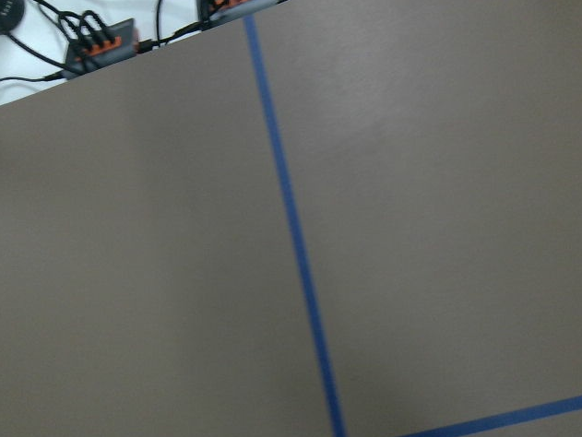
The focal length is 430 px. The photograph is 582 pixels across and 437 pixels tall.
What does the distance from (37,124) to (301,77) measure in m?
0.25

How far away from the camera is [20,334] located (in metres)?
0.39

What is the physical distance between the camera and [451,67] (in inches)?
15.24

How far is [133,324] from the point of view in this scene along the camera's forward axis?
0.38 metres

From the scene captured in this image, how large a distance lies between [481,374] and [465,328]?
1.60 inches

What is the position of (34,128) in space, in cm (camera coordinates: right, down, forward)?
(-24.2, -8.5, 40.1)

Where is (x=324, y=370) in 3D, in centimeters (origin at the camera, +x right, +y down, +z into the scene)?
(2.9, 13.2, 37.1)

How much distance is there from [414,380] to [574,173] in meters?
0.23

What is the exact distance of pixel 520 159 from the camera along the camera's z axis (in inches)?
14.88

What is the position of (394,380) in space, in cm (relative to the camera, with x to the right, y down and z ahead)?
(8.9, 14.0, 36.7)

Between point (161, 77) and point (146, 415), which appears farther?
point (161, 77)

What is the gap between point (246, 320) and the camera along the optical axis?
377 millimetres

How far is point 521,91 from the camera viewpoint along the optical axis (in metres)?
0.38

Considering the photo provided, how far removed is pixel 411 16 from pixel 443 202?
0.17 m

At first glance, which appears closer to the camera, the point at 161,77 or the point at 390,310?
the point at 390,310

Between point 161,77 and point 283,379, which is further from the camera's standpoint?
point 161,77

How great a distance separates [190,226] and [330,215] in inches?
5.01

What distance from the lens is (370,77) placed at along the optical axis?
0.39m

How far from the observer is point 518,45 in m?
0.39

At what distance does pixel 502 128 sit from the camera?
0.38 metres

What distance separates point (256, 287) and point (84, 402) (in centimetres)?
18.4
